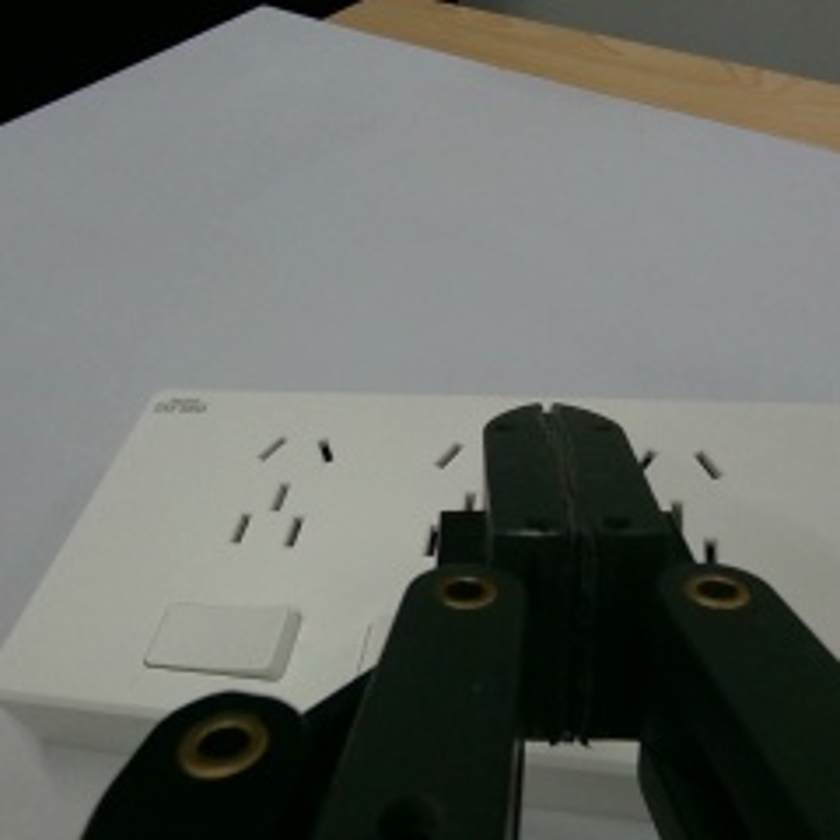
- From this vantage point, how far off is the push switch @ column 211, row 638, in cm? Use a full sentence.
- The estimated depth of the push switch @ column 211, row 638 from the camera is 15.0 cm.
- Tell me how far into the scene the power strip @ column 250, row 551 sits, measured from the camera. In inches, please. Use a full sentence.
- The distance from the camera to the power strip @ column 250, row 551 is 6.5 in.
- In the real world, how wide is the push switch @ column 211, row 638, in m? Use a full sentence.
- The span of the push switch @ column 211, row 638 from edge to edge is 0.013 m.
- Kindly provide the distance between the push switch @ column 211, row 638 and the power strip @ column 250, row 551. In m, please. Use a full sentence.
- A string stretched from the push switch @ column 211, row 638 to the power strip @ column 250, row 551 would measure 0.021 m.
